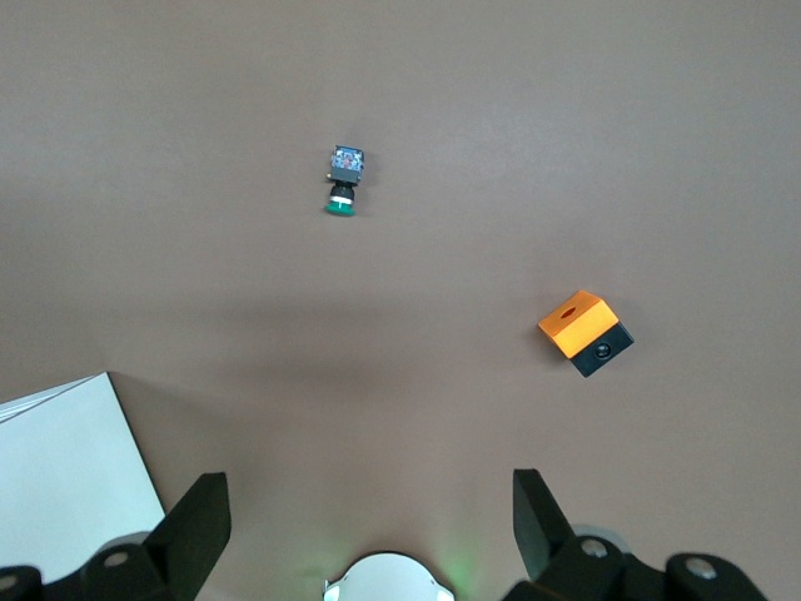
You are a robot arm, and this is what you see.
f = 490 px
[request] Based on this wrist cam shot, is the orange square block at pixel 586,332 left of where the TCP is now? Reply YES or NO.
[reply] NO
[request] Give the along-axis distance from the fingertip plane to the orange square block at pixel 586,332. I need it in centimeters. Leave out the unit.
[reply] 38.6
